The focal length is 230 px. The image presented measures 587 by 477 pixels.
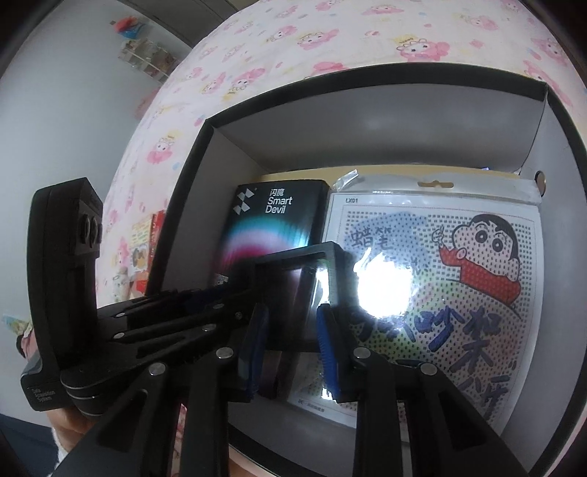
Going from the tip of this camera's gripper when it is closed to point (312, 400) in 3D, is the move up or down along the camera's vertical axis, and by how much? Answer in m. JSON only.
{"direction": "down", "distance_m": 0.072}

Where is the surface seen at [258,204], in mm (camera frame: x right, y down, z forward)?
(-28, -42, 203)

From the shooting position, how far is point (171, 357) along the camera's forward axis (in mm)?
73

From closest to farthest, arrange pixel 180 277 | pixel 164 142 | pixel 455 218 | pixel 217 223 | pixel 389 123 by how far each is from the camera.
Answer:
pixel 455 218 → pixel 389 123 → pixel 180 277 → pixel 217 223 → pixel 164 142

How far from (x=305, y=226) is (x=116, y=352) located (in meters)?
0.148

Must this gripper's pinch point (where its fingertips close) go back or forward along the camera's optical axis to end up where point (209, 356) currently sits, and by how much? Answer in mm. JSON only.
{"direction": "back", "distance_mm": 54}

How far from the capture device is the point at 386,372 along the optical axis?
64mm

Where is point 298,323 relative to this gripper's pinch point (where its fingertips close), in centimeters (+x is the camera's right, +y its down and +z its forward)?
(0.5, 1.6, 2.7)

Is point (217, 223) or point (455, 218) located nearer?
point (455, 218)

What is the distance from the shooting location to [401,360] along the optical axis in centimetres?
11.5

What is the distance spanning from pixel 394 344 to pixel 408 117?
156 mm

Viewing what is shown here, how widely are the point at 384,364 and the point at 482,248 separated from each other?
0.323ft

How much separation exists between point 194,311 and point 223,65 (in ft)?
2.040

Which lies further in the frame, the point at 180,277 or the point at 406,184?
the point at 180,277

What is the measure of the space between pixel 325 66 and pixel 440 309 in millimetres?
332

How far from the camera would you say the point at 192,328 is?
0.098 metres

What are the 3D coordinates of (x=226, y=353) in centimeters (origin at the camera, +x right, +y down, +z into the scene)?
(-2.4, 4.0, 7.7)

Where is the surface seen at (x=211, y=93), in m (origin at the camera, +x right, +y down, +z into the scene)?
(-0.179, -0.357, 0.404)

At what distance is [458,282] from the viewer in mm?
106

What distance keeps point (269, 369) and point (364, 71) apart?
0.221 m

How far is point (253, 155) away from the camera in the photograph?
0.234 meters

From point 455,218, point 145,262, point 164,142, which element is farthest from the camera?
point 164,142

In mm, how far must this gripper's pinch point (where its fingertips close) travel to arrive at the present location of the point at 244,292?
34

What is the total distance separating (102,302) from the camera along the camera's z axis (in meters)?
0.446

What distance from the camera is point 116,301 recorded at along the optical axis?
404 mm

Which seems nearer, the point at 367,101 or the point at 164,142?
the point at 367,101

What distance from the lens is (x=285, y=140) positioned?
0.197m
